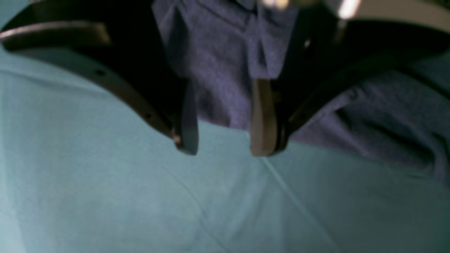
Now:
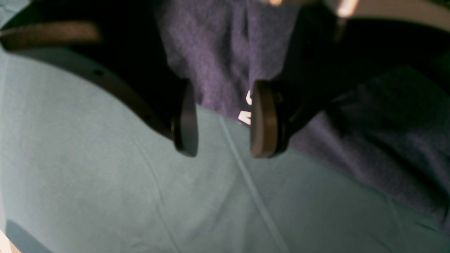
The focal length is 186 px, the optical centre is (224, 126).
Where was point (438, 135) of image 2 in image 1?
[420, 113]
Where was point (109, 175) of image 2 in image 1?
[148, 206]
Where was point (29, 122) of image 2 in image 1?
[46, 179]
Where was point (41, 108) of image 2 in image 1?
[58, 163]
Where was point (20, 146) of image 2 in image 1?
[40, 205]
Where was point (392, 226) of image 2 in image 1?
[392, 183]
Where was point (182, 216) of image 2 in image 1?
[225, 222]
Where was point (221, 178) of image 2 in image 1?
[254, 182]
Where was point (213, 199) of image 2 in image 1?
[250, 201]
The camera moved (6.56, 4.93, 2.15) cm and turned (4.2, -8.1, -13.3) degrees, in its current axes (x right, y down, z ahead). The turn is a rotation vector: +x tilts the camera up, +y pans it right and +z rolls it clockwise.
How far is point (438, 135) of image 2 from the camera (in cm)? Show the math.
Match in image 1: (420, 113)
Lens distortion: small
Without the rotation = (420, 113) rotated by (-4.2, 8.1, 13.3) degrees = (483, 183)
Shift in y = 183 - 135 = 48 px
Pixels from centre = 183 - 126 = 57 px
Depth = (focal length × move down - pixels from centre × move ahead) / shift = (186 × 4.93 - 57 × 2.15) / 48 = (916.98 - 122.55) / 48 = 794.43 / 48 = 16.6 cm
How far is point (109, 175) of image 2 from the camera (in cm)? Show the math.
Match in image 1: (148, 206)
Lens distortion: small
Without the rotation = (148, 206) rotated by (-4.2, 8.1, 13.3) degrees = (158, 201)
Shift in x = 158 - 109 = 49 px
Pixels from centre = 158 - 224 = -66 px
Depth = (focal length × move right - pixels from centre × move ahead) / shift = (186 × 6.56 - (-66) × 2.15) / 49 = (1220.16 - (-141.9)) / 49 = 1362.06 / 49 = 27.8 cm
